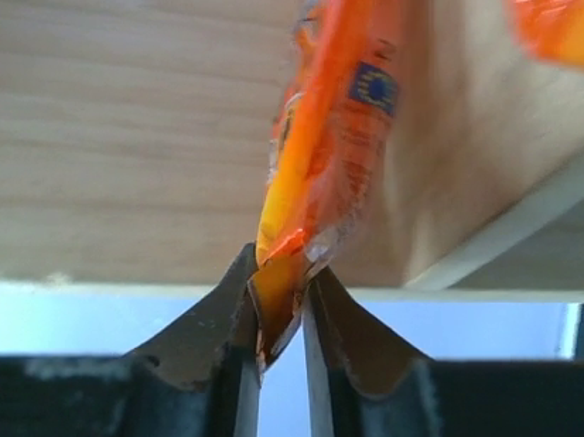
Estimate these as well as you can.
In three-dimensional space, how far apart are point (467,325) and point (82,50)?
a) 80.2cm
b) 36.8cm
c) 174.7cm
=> b
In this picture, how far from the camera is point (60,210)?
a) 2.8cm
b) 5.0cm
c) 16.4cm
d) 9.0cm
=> c
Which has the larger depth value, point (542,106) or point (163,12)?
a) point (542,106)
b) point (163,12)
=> b
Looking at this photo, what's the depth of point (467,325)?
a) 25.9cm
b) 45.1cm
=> b
